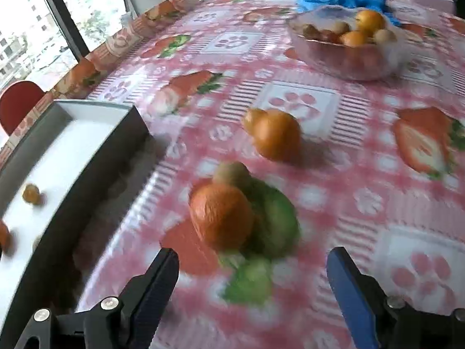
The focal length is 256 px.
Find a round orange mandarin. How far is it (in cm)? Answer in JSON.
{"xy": [222, 215], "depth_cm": 13.2}
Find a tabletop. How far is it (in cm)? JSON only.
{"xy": [445, 77], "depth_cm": 20.8}
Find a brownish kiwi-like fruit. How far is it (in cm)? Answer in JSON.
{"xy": [232, 173], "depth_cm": 16.2}
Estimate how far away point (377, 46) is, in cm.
18.0
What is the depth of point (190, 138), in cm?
21.4
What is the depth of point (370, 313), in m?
0.07
